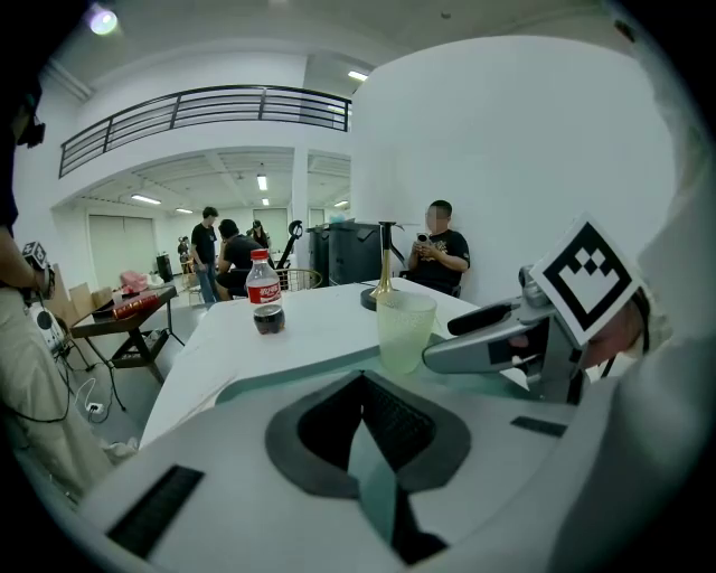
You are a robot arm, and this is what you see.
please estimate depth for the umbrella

The camera can't see the umbrella from here.

